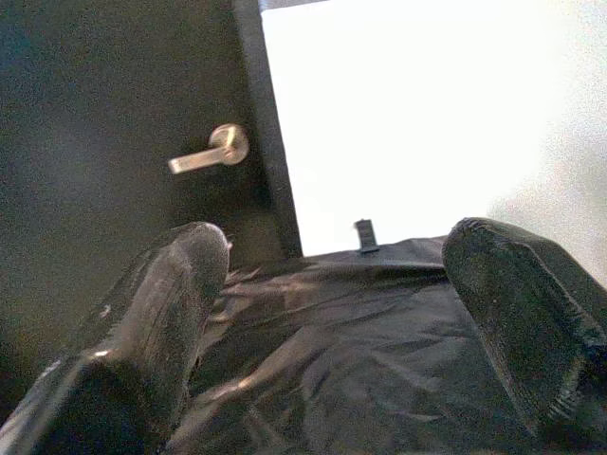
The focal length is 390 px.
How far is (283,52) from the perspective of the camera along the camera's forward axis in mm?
526

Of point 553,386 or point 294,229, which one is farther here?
point 294,229

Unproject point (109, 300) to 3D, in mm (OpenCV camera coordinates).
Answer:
(-34, 13, 66)

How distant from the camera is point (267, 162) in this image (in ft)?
1.954

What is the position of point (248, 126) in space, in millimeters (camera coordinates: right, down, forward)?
(-94, -162, 611)

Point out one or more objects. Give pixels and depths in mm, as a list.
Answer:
- metal handle (210, 156): 622 mm

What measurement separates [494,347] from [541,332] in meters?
0.015

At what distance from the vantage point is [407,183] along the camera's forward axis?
0.588 metres

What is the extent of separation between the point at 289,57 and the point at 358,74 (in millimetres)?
98

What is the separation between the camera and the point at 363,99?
542 millimetres

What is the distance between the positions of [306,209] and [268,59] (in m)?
0.223

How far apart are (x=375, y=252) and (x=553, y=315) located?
54.8cm

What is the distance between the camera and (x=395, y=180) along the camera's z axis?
23.08 inches

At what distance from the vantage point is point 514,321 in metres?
0.074

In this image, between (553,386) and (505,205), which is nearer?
(553,386)

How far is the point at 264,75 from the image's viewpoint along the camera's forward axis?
1.764ft

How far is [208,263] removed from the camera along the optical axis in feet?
0.292

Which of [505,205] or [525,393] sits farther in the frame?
[505,205]
